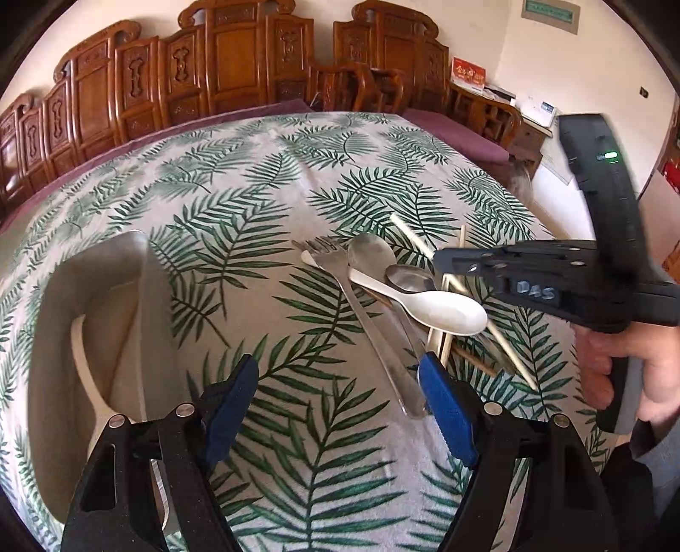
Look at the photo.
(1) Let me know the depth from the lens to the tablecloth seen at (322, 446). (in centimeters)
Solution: About 13.6 cm from the camera.
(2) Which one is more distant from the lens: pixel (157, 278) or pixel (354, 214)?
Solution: It would be pixel (354, 214).
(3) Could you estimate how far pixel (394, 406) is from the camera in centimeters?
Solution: Pixel (394, 406) sits about 15.5 cm away.
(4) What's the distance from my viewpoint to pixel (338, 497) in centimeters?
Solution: Maybe 11.6 cm.
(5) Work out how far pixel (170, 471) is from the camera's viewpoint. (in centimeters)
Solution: Close to 4.5 cm.
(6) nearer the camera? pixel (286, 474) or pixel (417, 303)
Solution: Pixel (286, 474) is nearer.
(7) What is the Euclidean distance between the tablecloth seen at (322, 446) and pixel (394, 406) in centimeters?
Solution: Around 5.2 cm, point to point.
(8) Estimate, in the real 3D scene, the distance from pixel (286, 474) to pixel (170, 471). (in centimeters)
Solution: 9.9 cm
